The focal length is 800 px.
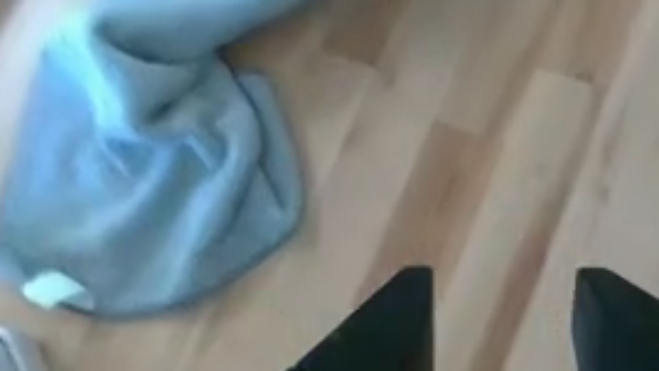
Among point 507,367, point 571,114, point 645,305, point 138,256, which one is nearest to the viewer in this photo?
point 645,305

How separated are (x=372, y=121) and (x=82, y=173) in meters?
0.174

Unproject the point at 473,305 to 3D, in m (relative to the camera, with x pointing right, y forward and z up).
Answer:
(0.075, 0.409, -0.062)

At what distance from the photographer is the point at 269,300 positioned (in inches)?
17.34

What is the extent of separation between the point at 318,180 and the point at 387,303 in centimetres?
36.3

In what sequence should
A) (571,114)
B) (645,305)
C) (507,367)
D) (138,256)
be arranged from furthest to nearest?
1. (138,256)
2. (571,114)
3. (507,367)
4. (645,305)

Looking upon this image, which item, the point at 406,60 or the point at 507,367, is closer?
the point at 507,367

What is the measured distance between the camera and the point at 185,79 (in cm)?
46.1

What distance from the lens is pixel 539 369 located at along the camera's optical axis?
0.389 meters

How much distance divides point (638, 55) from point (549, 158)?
0.259 feet

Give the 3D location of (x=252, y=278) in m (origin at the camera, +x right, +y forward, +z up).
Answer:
(-0.040, 0.447, -0.051)

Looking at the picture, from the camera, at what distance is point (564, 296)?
1.303ft

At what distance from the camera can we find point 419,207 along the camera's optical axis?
43.4 centimetres

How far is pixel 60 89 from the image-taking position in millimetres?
512

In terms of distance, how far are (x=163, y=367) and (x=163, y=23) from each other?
0.187 m

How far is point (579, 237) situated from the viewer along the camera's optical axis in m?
0.404

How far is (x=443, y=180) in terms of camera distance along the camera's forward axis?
1.425 ft

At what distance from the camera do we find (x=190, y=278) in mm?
444

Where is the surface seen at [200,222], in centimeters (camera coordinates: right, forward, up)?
(-6.8, 44.7, -2.0)

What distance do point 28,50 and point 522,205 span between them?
0.331 m

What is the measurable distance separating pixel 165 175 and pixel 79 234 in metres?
0.064

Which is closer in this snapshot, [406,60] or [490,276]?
[490,276]

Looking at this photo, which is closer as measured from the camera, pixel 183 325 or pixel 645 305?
pixel 645 305
